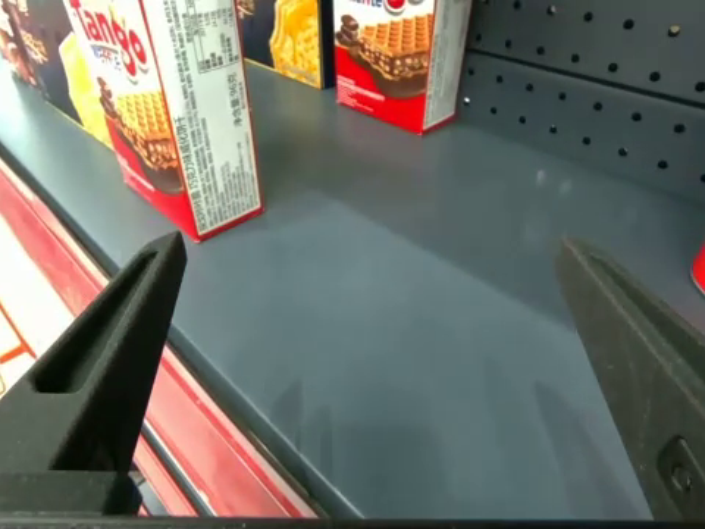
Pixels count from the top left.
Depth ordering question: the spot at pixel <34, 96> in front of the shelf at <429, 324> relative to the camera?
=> nope
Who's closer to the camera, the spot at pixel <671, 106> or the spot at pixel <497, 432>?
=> spot at pixel <497, 432>
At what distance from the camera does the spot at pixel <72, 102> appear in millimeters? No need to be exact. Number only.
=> 386
